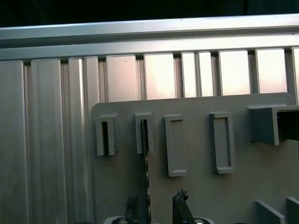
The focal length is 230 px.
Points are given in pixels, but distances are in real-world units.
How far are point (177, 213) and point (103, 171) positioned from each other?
11.1 cm

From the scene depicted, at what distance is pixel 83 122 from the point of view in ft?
0.758

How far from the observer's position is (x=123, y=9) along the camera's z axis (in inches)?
40.91

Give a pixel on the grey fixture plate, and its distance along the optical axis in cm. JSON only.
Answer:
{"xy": [198, 196], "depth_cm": 23.1}

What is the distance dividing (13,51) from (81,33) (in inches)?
2.90

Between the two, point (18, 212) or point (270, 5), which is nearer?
point (18, 212)

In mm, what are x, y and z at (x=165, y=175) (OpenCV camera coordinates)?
(16, 64, 230)

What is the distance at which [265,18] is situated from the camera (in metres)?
0.243

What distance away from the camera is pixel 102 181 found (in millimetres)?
228

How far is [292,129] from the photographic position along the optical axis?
22.2 cm

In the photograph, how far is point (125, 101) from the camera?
0.751 ft

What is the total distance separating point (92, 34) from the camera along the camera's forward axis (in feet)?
0.762

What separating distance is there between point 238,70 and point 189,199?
14.2 centimetres

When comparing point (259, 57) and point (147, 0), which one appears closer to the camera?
point (259, 57)

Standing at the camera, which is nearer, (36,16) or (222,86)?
(222,86)

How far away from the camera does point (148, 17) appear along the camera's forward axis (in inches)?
41.21

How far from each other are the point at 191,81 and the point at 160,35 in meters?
0.058

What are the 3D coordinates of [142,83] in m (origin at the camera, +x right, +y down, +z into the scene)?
(-0.007, -0.030, 0.237)
